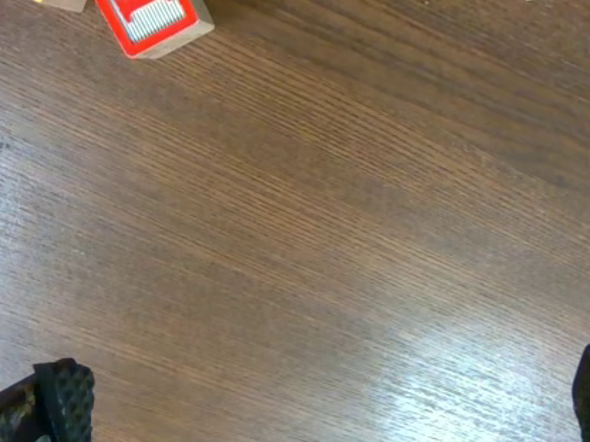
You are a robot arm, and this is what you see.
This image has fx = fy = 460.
So how much further back is the spot at x=56, y=269 than the red-lettered cube at x=149, y=7, then?
=> 0.067 m
Please report the distance between the lens and the spot at x=513, y=71.
=> 0.191 m
The red-lettered cube at x=149, y=7 is how far from the spot at x=303, y=428?
=> 0.217 m
Could you estimate how far the spot at x=303, y=428 is from the camera?
=> 0.254 m
What's the range from the camera to the spot at x=196, y=324?
=> 0.235 m
How much is the distance from the spot at x=513, y=71 to the spot at x=196, y=324?
=> 0.189 m
